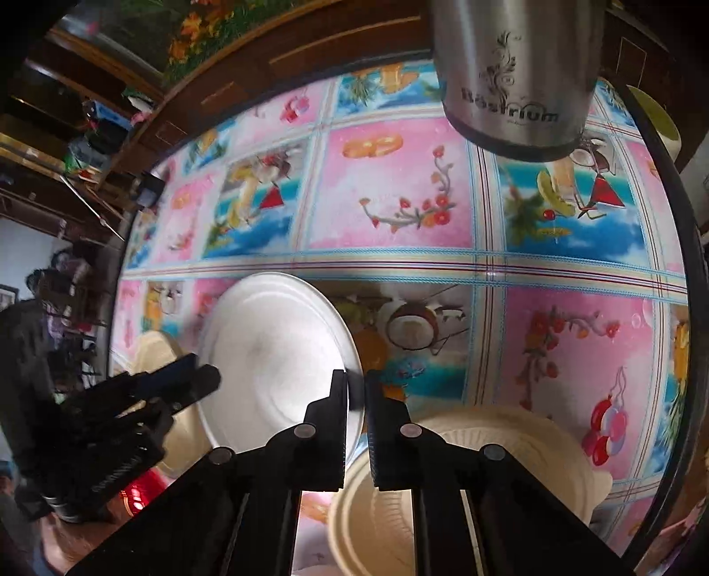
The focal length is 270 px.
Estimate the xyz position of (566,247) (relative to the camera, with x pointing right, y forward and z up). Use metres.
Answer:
(0.144, 0.136, 0.039)

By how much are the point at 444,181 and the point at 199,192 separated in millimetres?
316

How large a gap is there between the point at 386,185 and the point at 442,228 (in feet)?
0.190

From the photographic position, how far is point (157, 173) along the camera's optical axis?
1.393ft

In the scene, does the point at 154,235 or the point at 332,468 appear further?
the point at 154,235

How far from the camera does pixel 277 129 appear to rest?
0.267m

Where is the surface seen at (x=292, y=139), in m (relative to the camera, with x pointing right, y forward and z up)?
(-0.062, 0.251, 0.180)

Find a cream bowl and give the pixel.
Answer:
[376,523]

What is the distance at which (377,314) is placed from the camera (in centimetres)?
18.5

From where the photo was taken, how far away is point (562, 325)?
0.132m

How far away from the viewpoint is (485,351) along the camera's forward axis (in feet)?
0.498

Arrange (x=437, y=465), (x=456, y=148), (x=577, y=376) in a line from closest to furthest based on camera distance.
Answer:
(x=437, y=465) → (x=577, y=376) → (x=456, y=148)

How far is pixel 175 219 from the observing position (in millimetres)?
332

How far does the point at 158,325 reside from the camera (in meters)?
0.308

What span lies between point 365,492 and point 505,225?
186mm

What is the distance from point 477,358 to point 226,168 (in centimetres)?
34.9

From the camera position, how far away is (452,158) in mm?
177

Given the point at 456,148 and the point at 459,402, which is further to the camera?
the point at 456,148
